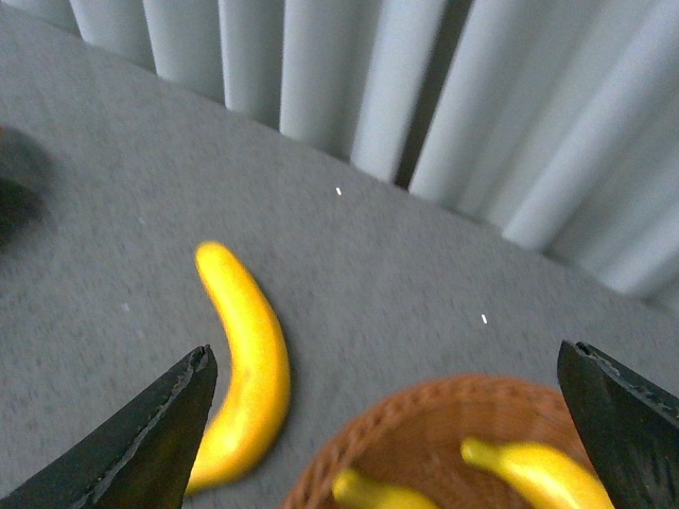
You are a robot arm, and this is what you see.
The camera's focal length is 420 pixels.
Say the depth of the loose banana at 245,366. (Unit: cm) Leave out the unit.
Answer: 27.2
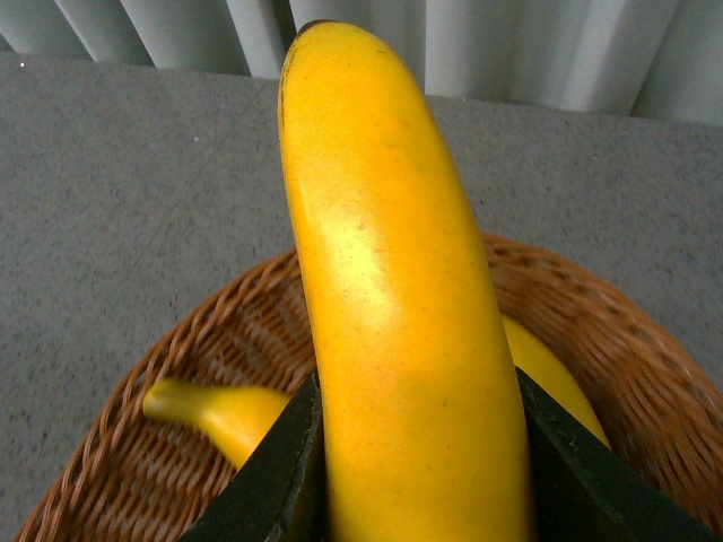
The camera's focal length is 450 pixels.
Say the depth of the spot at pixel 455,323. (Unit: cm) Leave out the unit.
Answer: 7.3
